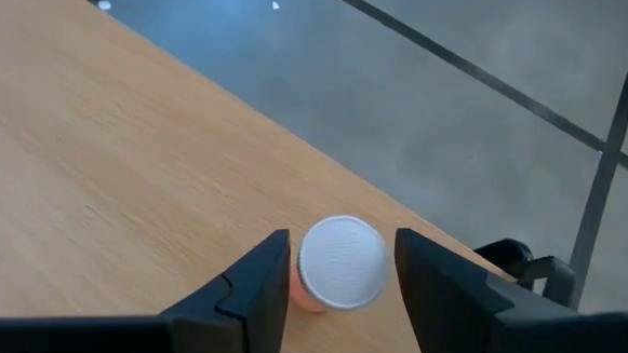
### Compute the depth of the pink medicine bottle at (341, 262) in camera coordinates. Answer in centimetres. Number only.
9.6

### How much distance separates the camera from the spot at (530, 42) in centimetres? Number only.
176.5

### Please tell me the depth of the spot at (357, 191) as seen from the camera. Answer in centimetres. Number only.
17.8

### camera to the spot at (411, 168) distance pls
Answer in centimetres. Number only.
132.1

